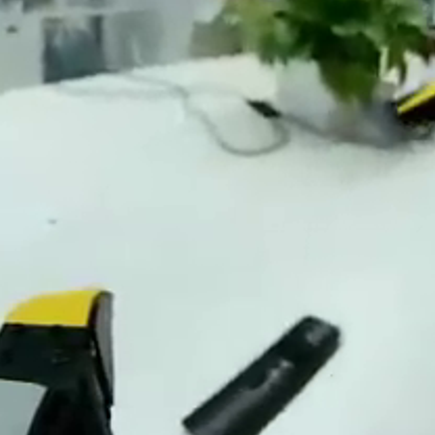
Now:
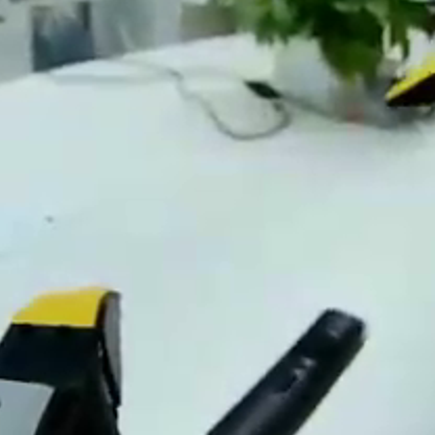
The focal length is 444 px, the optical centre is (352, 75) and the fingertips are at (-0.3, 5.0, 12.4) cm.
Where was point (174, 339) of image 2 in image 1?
[161, 336]
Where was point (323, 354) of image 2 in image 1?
[299, 357]
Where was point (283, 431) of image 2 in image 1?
[254, 424]
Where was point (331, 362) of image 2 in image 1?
[305, 365]
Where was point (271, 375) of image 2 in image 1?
[248, 372]
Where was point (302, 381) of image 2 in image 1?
[276, 380]
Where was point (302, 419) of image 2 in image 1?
[273, 414]
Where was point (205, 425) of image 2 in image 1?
[183, 413]
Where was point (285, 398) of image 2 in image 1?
[259, 394]
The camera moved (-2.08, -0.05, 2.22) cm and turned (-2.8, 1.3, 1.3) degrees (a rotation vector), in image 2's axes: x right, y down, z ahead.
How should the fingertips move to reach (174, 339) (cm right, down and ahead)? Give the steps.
Same point in image 1: (161, 336)
Lens distortion: too large to triangulate
Depth ≈ 27.3 cm
Right of the camera ≈ -13.5 cm
Down from the camera ≈ 20.0 cm
Offset = (right, down, depth) − fingertips = (-13.5, 20.0, 27.3) − (-0.3, 5.0, 12.4) = (-13.2, 15.0, 14.9) cm
Between the fingers? no
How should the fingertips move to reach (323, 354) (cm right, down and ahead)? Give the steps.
Same point in image 1: (299, 357)
Lens distortion: too large to triangulate
Depth ≈ 26.7 cm
Right of the camera ≈ -2.1 cm
Down from the camera ≈ 19.6 cm
Offset = (right, down, depth) − fingertips = (-2.1, 19.6, 26.7) − (-0.3, 5.0, 12.4) = (-1.8, 14.6, 14.3) cm
Between the fingers? no
